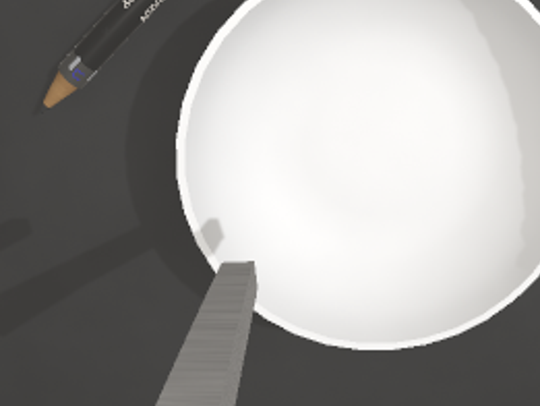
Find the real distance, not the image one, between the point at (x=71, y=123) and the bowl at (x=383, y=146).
122 millimetres.
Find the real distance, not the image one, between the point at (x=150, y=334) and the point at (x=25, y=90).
114 millimetres.
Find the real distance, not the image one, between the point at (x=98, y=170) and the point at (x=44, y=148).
24 millimetres.
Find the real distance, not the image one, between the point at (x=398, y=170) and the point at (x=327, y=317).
62 millimetres.
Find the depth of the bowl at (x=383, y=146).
242 millimetres.
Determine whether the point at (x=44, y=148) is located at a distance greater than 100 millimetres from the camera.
Yes.
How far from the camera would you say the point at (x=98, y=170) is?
254 millimetres.
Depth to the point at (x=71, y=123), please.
248 millimetres.
